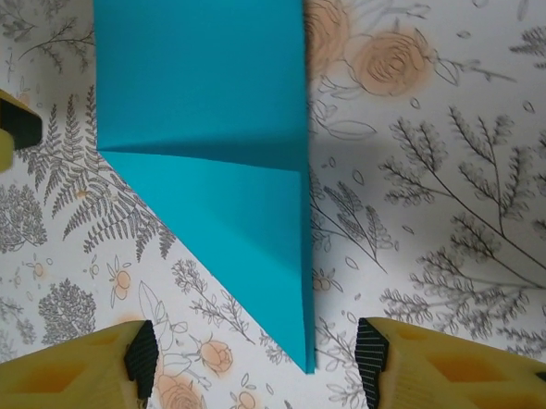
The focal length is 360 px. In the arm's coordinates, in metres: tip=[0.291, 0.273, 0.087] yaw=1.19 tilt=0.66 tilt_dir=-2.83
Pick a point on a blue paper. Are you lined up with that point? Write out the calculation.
Blue paper: pixel (201, 68)
Going straight down, the gripper lands at: (329, 286)
Error right in the picture ≈ -0.053 m
Error up in the picture ≈ 0.102 m
Picture right, in the arm's axes = (cos(yaw), sin(yaw)) = (cos(1.19), sin(1.19)) = (0.372, 0.928)
Picture up, in the arm's axes = (-sin(yaw), cos(yaw)) = (-0.928, 0.372)
Move = error right × picture right + error up × picture up = -0.053 × (0.372, 0.928) + 0.102 × (-0.928, 0.372) = (-0.114, -0.011) m
New position = tip + move = (0.291, 0.273) + (-0.114, -0.011) = (0.177, 0.262) m
Length of the move = √((-0.114)² + (-0.011)²) = 0.115 m
Lined up (within 0.02 m)? 0.115 ≥ 0.02, so no
